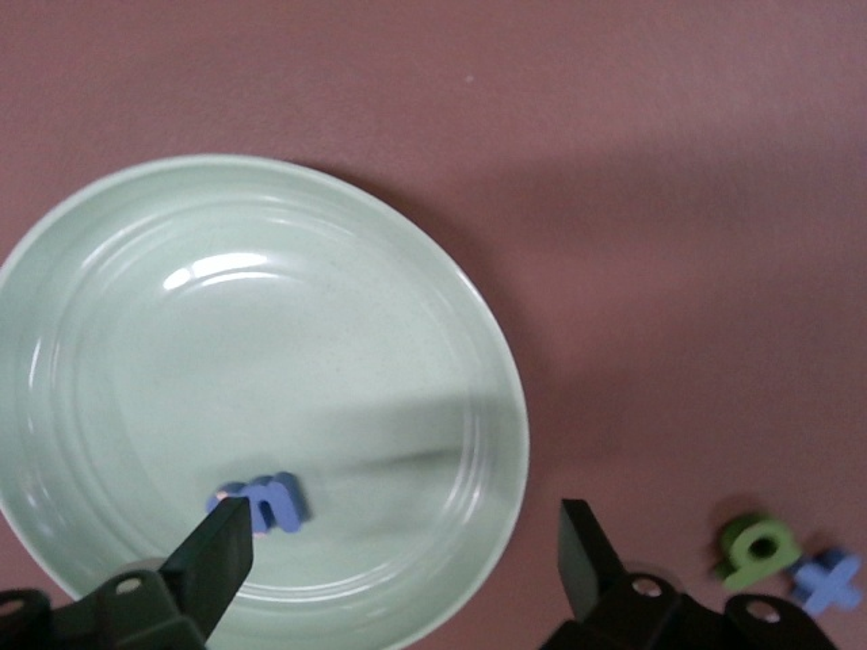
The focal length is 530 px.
Work out how far the green plate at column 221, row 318 is from the camera's viewpoint. (Unit: centimetres)
Estimated at 19.7 cm.
To get my fingers lined up with the green plate, which way and how far do I move sideways? (Unit: centimetres)
From here, 7.1 cm to the left.
vertical offset of the green plate from the tool axis in the gripper's own frame? (Unit: centimetres)
Just 6.4 cm up.
